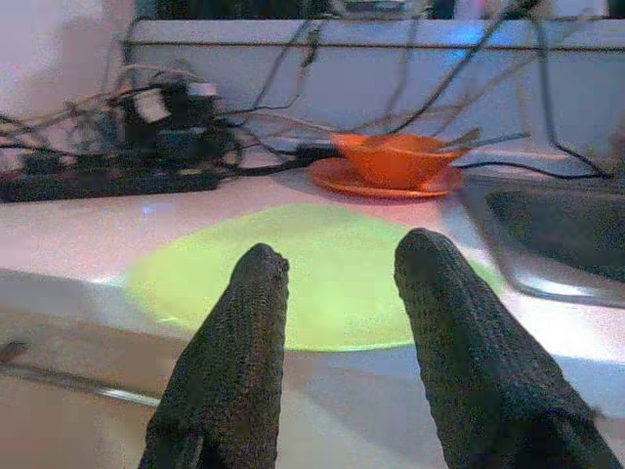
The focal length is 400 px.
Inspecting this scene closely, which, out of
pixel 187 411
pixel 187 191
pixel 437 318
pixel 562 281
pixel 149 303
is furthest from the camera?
pixel 187 191

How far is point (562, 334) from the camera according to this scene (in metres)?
0.248

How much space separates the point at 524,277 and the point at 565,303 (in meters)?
0.038

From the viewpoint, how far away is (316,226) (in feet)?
1.293

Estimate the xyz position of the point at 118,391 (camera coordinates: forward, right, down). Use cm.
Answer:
(31.3, -15.5, 12.3)

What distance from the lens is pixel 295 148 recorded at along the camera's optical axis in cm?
74.9

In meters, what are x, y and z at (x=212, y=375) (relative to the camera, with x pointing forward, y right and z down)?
(0.062, -0.016, 0.022)

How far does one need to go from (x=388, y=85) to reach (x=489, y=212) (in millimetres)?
310

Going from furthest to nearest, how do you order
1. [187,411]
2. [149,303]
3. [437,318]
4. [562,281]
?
[562,281]
[149,303]
[437,318]
[187,411]

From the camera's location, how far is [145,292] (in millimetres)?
255

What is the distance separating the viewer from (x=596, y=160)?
0.634 m

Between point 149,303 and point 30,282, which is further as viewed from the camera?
point 30,282

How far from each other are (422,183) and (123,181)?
393 mm

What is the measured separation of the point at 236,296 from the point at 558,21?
70.8cm

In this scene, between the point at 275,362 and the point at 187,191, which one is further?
the point at 187,191

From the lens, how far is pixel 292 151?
2.416 feet

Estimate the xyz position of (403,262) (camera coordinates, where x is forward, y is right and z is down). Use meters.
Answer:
(0.100, 0.022, 0.007)

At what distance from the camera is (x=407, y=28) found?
2.078 feet

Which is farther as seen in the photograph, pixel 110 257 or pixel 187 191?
pixel 187 191

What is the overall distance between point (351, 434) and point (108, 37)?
2.645 feet

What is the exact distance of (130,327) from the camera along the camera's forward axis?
11.64 inches

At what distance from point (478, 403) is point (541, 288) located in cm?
27.2

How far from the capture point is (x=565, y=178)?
2.133 ft
